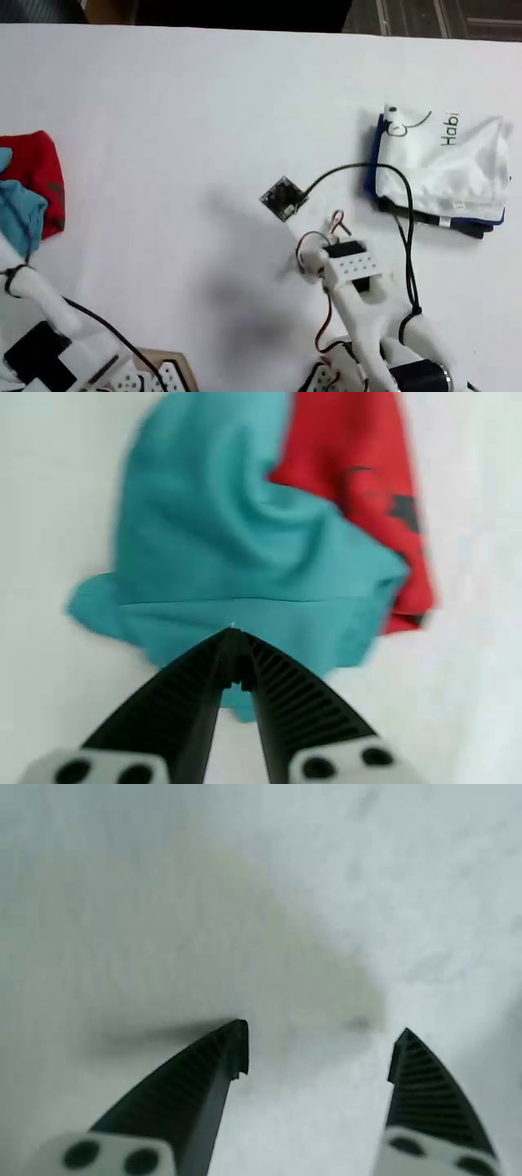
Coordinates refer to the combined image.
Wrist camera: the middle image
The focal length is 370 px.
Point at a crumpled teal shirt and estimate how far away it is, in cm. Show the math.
Location: (237, 548)
Endpoints: (121, 488), (393, 596)
Size in pixels = sqrt((393 - 121)**2 + (596 - 488)**2) = 293 px
Physical size ~ 16.8 cm
Depth = focal length * physical size / size in pixels = 370 * 16.8 / 293 = 21.2 cm
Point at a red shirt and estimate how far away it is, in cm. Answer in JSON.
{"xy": [350, 473], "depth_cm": 19.3}
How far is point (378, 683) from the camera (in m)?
0.200
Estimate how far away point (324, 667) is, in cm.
19.2
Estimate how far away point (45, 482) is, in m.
0.248
